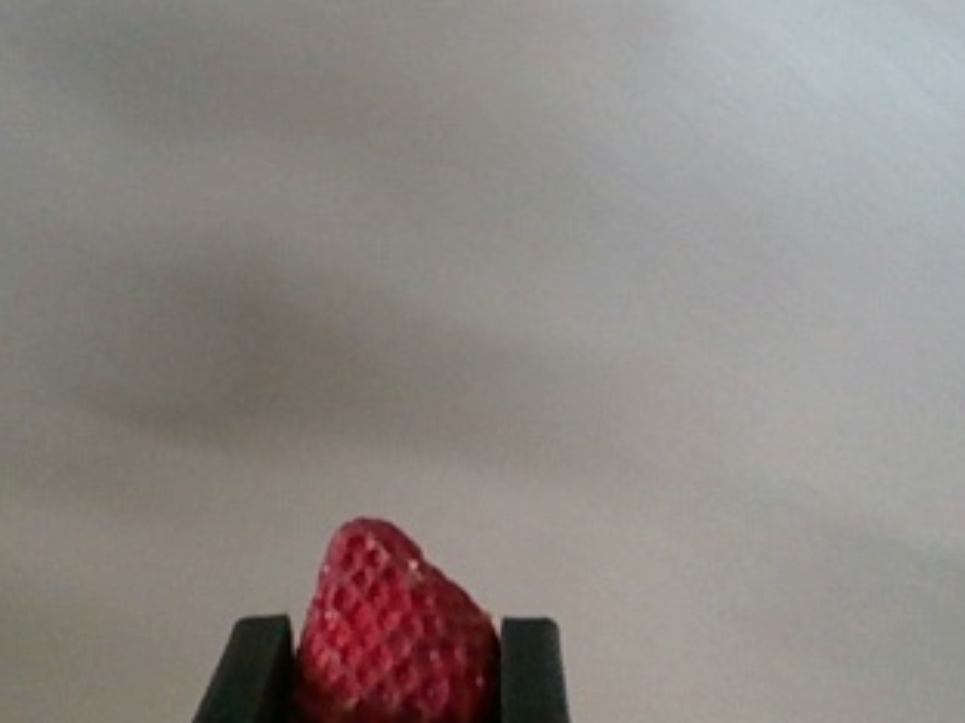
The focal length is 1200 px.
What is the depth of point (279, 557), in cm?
27.1
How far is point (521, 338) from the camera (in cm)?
25.7
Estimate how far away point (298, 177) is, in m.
0.25
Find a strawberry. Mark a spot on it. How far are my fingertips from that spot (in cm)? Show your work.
Where the fingertips would meet: at (396, 681), depth ≈ 16.4 cm
Strawberry: at (394, 690), depth ≈ 13.8 cm
Forward = object depth - fingertip depth = 13.8 - 16.4 = -2.6 cm
Right of the fingertips ≈ 0.2 cm
Down from the fingertips ≈ -0.8 cm
Distance = √(forward² + right² + down²) = √((-2.6)² + 0.2² + (-0.8)²) = 2.7 cm
